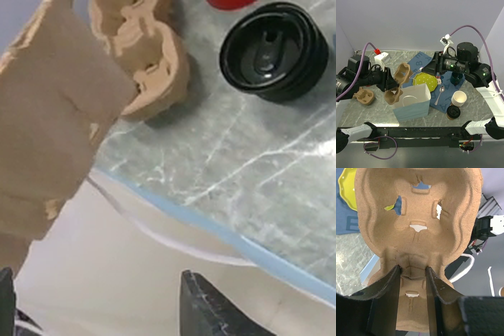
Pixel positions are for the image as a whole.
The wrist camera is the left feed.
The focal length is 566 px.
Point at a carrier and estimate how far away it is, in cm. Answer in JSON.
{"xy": [25, 132], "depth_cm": 18.9}
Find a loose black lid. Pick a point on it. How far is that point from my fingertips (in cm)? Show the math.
Where the fingertips would meet: pixel (94, 285), depth ~ 14.9 cm
Loose black lid: pixel (272, 51), depth ~ 56.0 cm
Forward = object depth - fingertip depth = 56.0 - 14.9 = 41.1 cm
Right of the fingertips ~ 16.2 cm
Down from the fingertips ~ -18.2 cm
Total distance = sqrt(forward**2 + right**2 + down**2) = sqrt(41.1**2 + 16.2**2 + (-18.2)**2) = 47.8 cm
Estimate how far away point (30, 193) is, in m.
0.20
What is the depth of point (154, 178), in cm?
68.6
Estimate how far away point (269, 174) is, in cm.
59.6
